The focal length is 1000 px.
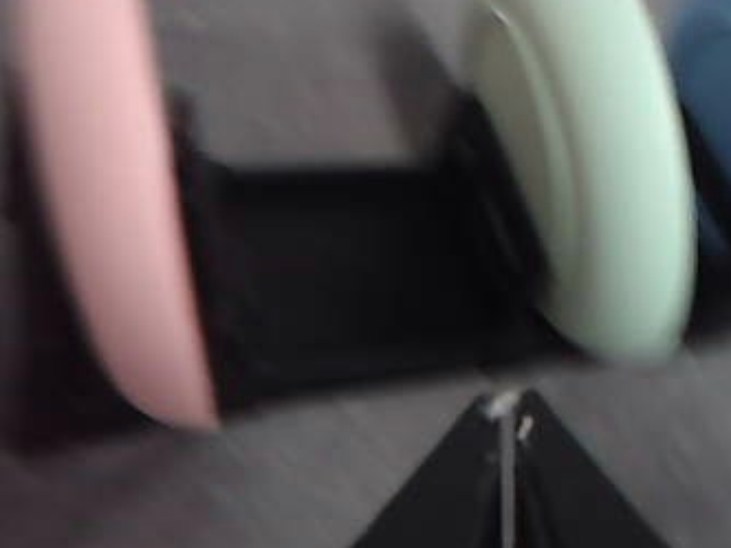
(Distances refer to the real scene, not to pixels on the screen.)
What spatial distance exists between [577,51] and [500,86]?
0.246 ft

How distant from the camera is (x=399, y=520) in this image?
94mm

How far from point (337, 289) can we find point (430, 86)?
0.16 metres

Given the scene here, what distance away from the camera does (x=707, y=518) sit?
0.45 meters

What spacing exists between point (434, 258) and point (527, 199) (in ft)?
0.30

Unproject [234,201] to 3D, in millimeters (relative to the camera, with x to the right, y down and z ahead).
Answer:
(-58, -33, 460)

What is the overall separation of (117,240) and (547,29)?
0.521 feet

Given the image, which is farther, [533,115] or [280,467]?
[280,467]

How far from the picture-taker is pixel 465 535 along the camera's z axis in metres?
0.09

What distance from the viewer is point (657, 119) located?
31.2cm

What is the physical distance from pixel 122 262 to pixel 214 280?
0.14 m

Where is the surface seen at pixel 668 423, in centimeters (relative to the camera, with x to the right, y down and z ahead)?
(14.4, 7.2, 47.1)

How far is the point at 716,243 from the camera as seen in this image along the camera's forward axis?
1.562 feet

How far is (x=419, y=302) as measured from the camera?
0.46m

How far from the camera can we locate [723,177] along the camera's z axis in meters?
0.46

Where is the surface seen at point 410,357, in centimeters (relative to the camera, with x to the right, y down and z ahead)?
(1.9, 3.5, 43.0)

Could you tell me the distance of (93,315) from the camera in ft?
0.94

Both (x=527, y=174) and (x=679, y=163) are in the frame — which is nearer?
(x=679, y=163)

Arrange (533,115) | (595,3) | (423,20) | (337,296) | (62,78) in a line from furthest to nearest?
(423,20)
(337,296)
(533,115)
(595,3)
(62,78)

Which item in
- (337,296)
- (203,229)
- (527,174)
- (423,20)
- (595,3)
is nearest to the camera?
(595,3)

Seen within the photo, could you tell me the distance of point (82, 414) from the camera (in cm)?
39.4

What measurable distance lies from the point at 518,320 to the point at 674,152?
0.467ft

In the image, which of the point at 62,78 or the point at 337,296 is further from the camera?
the point at 337,296
